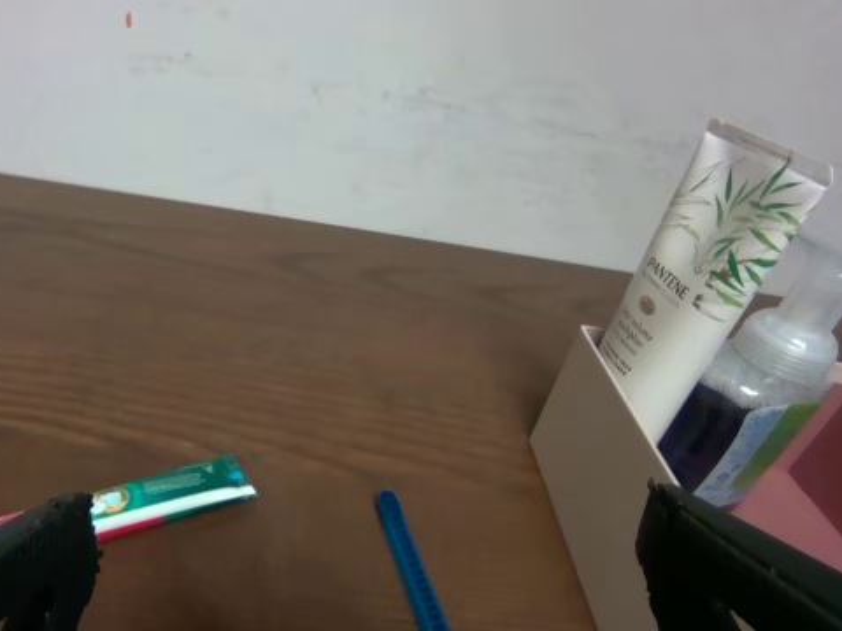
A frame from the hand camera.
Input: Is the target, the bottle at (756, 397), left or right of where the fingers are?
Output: right
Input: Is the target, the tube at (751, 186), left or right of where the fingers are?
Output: right
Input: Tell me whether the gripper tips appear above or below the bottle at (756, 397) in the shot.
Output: below
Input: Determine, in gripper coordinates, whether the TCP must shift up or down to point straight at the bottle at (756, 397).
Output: down
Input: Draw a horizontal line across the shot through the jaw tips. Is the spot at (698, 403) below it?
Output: no
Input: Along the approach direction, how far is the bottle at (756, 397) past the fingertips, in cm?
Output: 16.3 centimetres
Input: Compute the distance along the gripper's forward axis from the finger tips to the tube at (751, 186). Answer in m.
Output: 0.165 metres
